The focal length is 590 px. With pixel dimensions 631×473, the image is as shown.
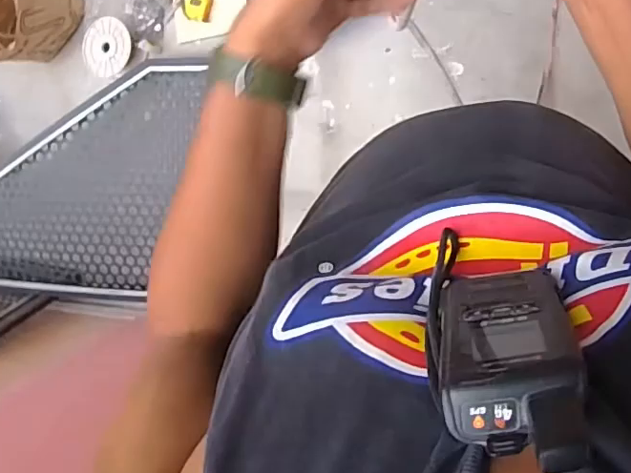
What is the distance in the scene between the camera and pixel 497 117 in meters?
0.399

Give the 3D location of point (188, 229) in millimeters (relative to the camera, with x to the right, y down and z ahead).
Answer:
(-88, -3, 400)

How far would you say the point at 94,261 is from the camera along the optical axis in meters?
1.621

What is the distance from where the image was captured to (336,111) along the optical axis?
4.863ft

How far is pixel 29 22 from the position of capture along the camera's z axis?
1367 mm

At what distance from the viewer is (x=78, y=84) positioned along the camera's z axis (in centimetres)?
157.2

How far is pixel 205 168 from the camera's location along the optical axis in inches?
15.52

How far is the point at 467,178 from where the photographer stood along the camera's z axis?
13.18 inches

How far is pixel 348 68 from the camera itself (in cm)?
145.4

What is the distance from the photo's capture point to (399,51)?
55.29 inches
